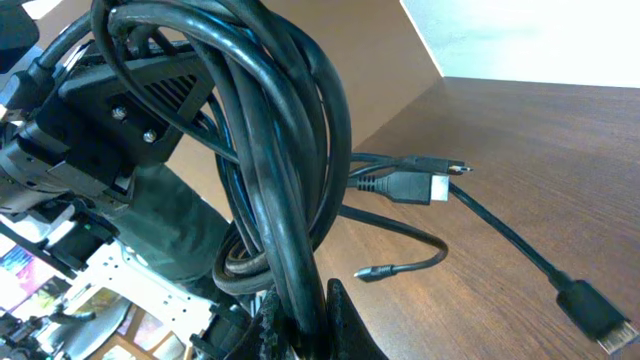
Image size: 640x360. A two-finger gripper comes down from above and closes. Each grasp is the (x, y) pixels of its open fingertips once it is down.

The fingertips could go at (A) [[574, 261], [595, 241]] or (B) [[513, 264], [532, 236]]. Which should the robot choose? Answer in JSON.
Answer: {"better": "B", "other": "misses"}

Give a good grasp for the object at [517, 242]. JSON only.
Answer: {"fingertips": [[511, 271], [539, 235]]}

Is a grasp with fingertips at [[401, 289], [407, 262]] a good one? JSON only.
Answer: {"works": true}

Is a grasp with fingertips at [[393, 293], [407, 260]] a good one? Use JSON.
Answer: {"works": true}

